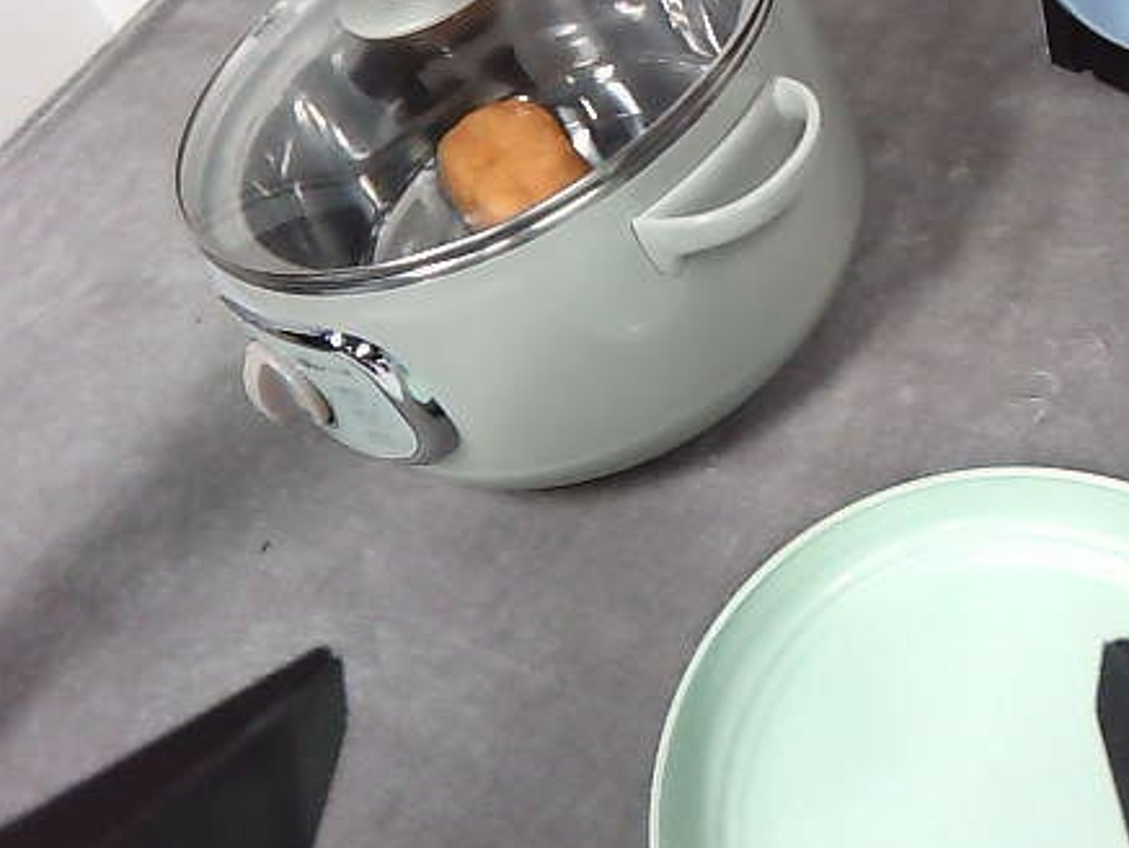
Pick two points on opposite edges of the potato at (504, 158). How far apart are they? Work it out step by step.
Physical size: about 5.1 cm
Edges: (450, 195), (560, 122)
Size in the image = sqrt((560 - 450)^2 + (195 - 122)^2) = 132 px
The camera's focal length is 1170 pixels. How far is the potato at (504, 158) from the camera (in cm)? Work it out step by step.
Depth = focal length * physical size / size in the image = 1170 * 5.1 / 132 = 45.2 cm
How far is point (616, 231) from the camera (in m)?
0.357
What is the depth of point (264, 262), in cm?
39.9
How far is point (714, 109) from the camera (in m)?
0.364
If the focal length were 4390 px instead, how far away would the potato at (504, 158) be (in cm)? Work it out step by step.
Depth = focal length * physical size / size in the image = 4390 * 5.1 / 132 = 169.6 cm
